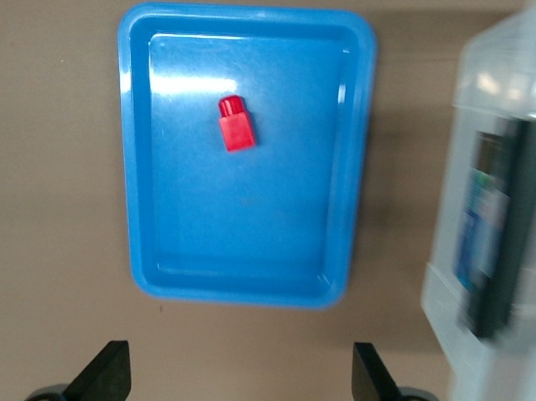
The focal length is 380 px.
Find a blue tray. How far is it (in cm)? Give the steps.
Pixel: (135, 178)
Opposite edges: (234, 302), (248, 7)
Apparent size = √((248 − 234)² + (302 − 7)²) = 295 px
True size ≈ 33.1 cm
Depth = focal length × true size ÷ apparent size = 380 × 33.1 ÷ 295 = 42.6 cm
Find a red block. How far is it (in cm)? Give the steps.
Pixel: (235, 124)
Opposite edges: (229, 97), (242, 149)
Apparent size = √((242 − 229)² + (149 − 97)²) = 54 px
True size ≈ 5.7 cm
Depth = focal length × true size ÷ apparent size = 380 × 5.7 ÷ 54 = 40.1 cm
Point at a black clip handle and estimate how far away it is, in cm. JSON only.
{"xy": [510, 227], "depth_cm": 27.4}
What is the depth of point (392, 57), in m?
0.407
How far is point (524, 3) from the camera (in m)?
0.386
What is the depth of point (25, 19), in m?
0.409
